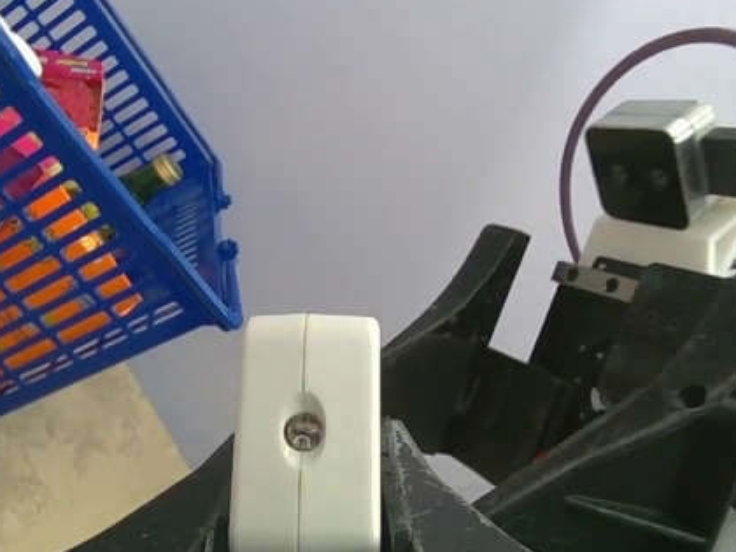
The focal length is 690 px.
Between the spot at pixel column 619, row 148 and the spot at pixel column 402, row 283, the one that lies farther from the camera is the spot at pixel column 402, row 283.
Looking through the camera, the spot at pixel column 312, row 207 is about 79.7 centimetres away.
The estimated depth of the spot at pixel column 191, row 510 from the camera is 9.0 centimetres.
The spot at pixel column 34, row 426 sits 54.2 centimetres from the camera.
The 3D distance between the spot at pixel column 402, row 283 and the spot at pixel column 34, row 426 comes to 41.3 centimetres.
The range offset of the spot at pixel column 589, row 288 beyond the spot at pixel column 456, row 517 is 17.8 centimetres.
